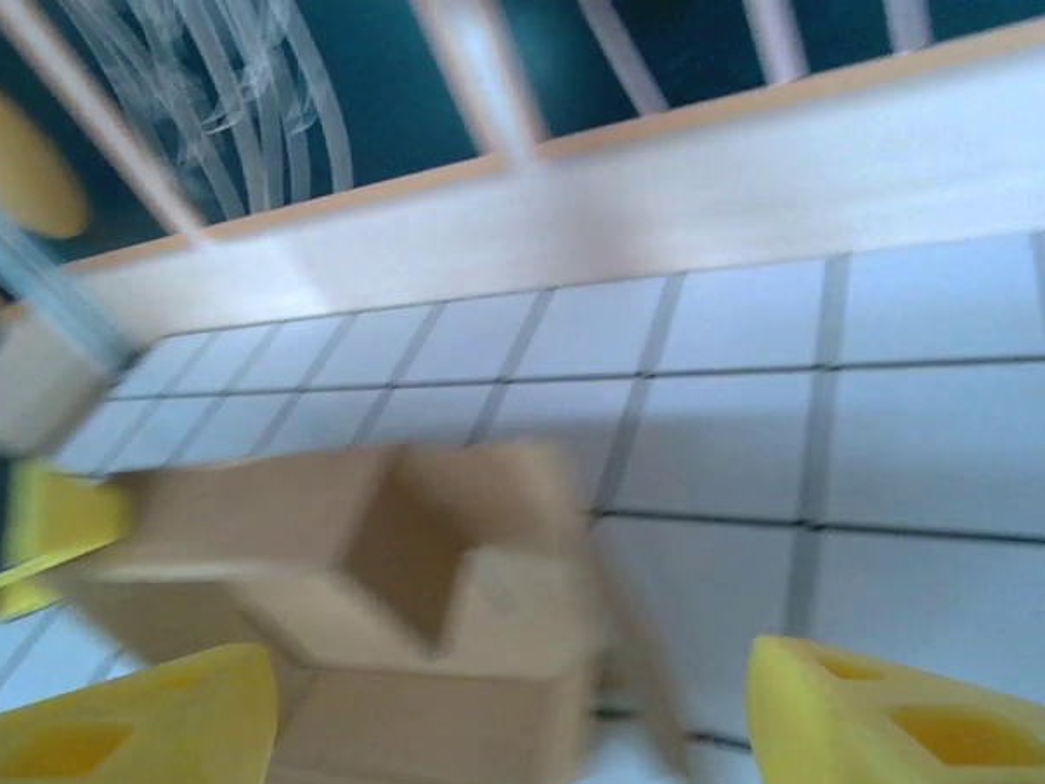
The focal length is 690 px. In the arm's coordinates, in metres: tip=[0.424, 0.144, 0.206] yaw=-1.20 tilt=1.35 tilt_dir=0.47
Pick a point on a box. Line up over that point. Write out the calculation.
Box: pixel (406, 590)
Spot straight below the gripper: below the image
Gap right in the image ≈ -0.060 m
Gap up in the image ≈ 0.078 m
Image right, in the arm's axes = (cos(yaw), sin(yaw)) = (cos(-1.20), sin(-1.20)) = (0.362, -0.932)
Image up, in the arm's axes = (-sin(yaw), cos(yaw)) = (0.932, 0.362)
Move = gap right · image right + gap up · image up = -0.060 · (0.362, -0.932) + 0.078 · (0.932, 0.362) = (0.051, 0.084) m
Goal = tip + move = (0.424, 0.144) + (0.051, 0.084) = (0.475, 0.228) m
Distance to move = √(0.051² + 0.084²) = 0.098 m
Lined up already (within 0.02 m)? 0.098 ≥ 0.02, so no
